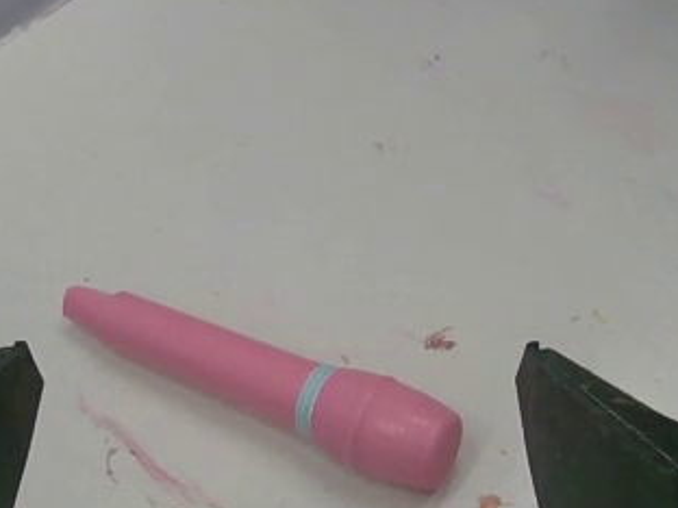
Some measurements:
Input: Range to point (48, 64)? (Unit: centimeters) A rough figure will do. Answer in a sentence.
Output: It's about 66 cm away.
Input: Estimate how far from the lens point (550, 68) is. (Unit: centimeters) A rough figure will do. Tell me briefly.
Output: Roughly 56 cm.
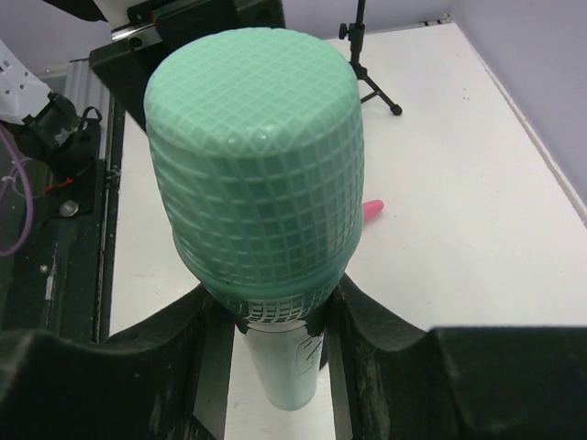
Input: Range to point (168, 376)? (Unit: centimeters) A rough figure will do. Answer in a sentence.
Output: It's about 6 cm away.
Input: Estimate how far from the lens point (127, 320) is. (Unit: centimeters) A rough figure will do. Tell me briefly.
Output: Roughly 49 cm.
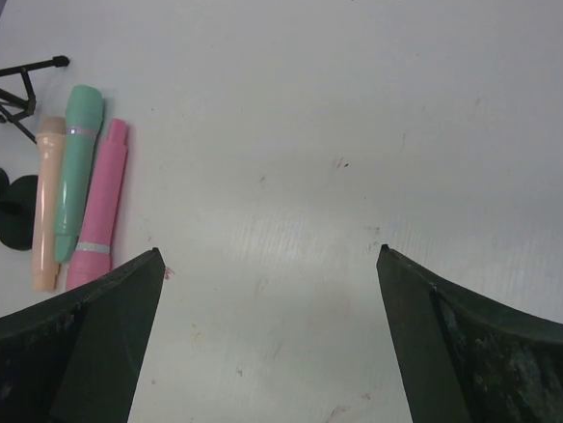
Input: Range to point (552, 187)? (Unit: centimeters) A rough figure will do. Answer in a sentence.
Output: It's about 30 cm away.
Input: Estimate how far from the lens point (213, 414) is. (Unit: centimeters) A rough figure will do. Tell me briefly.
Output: Roughly 38 cm.
